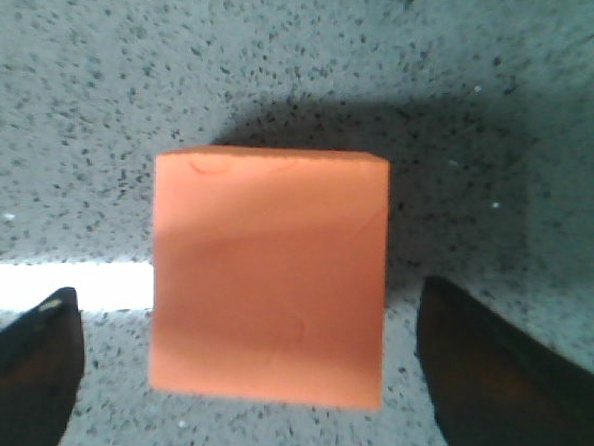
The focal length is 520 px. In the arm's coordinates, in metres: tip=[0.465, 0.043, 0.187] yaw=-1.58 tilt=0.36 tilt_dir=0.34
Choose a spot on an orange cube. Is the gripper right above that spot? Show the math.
Orange cube: at (269, 260)
Going straight down, the gripper lands at: (270, 300)
Gap right in the image ≈ 0.000 m
Gap up in the image ≈ 0.010 m
Image right, in the arm's axes = (cos(yaw), sin(yaw)) = (cos(-1.58), sin(-1.58)) = (-0.009, -1.000)
Image up, in the arm's axes = (-sin(yaw), cos(yaw)) = (1.000, -0.009)
Move = gap right · image right + gap up · image up = 0.000 · (-0.009, -1.000) + 0.010 · (1.000, -0.009) = (0.010, 0.000) m
New position = tip + move = (0.465, 0.043) + (0.010, 0.000) = (0.475, 0.043) m
Distance to move = √(0.010² + 0.000²) = 0.010 m
Lined up (within 0.02 m)? 0.010 < 0.02, so yes
